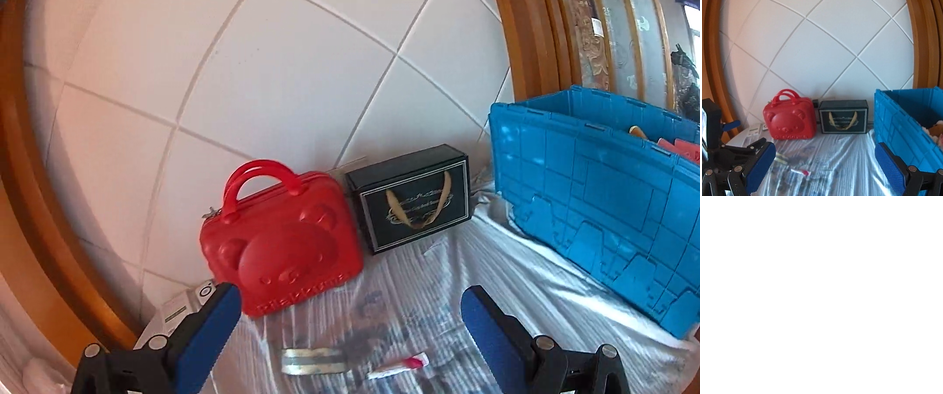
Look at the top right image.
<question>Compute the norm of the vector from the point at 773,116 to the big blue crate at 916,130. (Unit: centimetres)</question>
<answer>Roughly 63.2 centimetres.</answer>
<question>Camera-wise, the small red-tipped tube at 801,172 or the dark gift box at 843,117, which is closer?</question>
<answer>It's the small red-tipped tube.</answer>
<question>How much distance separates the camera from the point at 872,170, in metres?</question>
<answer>Looks like 0.413 metres.</answer>
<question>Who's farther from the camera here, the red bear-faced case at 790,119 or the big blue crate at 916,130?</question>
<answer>The red bear-faced case, I'd say.</answer>
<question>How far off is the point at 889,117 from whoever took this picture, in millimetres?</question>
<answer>Roughly 335 millimetres from the viewpoint.</answer>
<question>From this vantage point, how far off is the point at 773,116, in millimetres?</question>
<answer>Approximately 614 millimetres.</answer>
